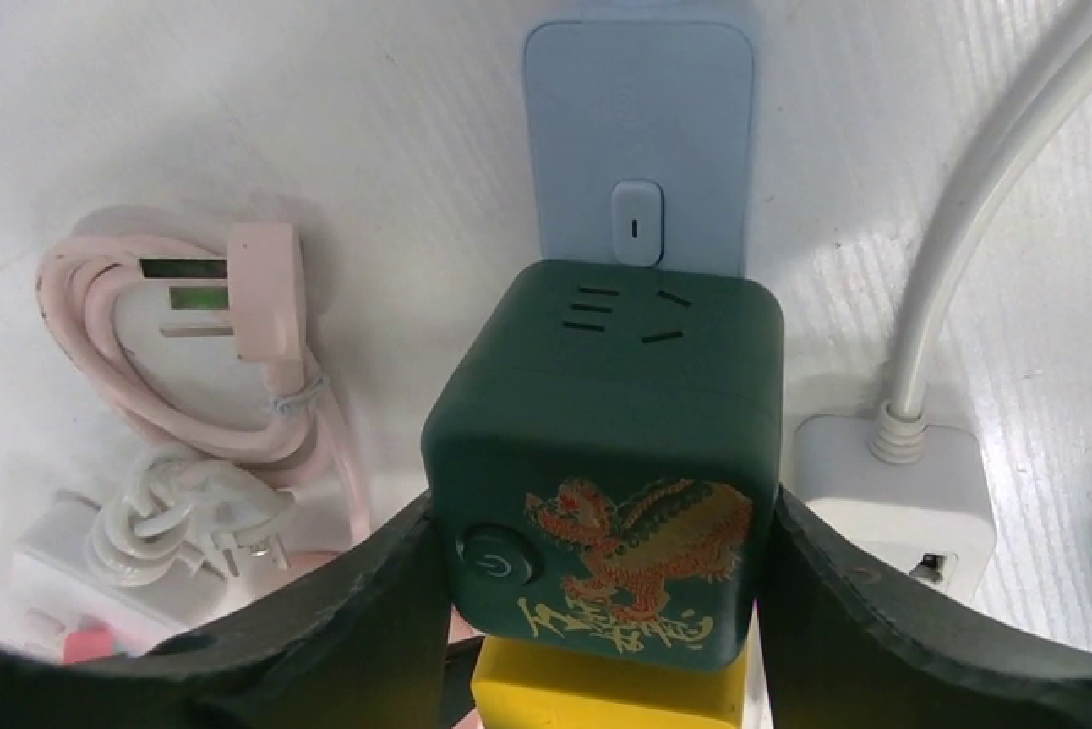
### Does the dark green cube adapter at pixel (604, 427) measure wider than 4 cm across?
yes

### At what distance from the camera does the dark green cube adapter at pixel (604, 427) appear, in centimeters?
Looks like 10.8 cm.

